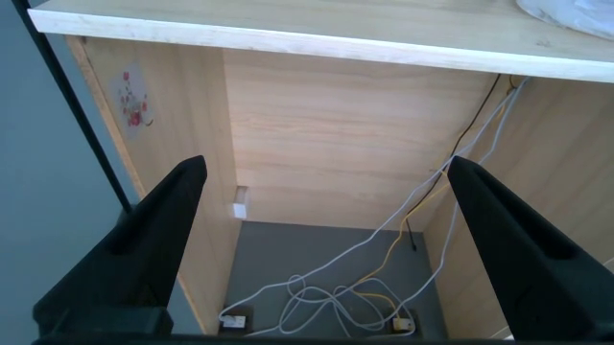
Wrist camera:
Which of the spot at (339, 52) and the spot at (319, 287) is at the front, depth-wise? the spot at (339, 52)
Which of the spot at (268, 97) and the spot at (374, 216) is at the front, depth-wise? the spot at (268, 97)
Which of the spot at (253, 68) and the spot at (239, 125) is at the front, depth-wise? the spot at (253, 68)
the spot at (171, 36) further than 500 mm from cam no
Tell me how far it is between the spot at (268, 97) and the spot at (319, 287). Give it in millimeters. around 665 mm
